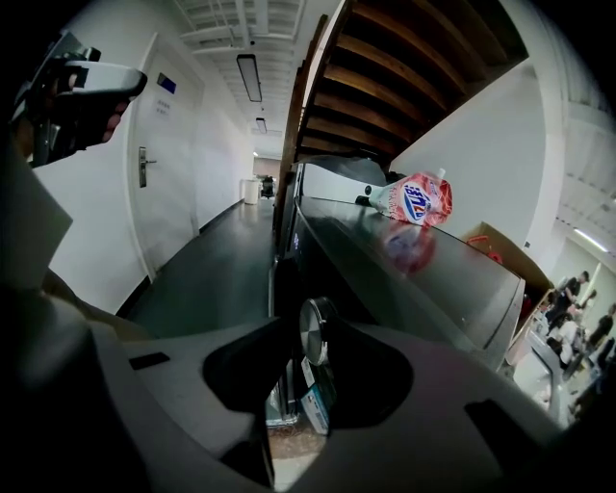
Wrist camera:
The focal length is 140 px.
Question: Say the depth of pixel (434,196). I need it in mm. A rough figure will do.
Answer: Around 355 millimeters.

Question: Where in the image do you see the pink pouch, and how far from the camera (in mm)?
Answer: (413,202), 386 millimeters

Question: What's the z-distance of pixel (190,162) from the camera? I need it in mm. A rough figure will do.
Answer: Looks like 1383 millimeters.

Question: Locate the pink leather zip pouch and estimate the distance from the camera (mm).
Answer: I can't see the pink leather zip pouch here.

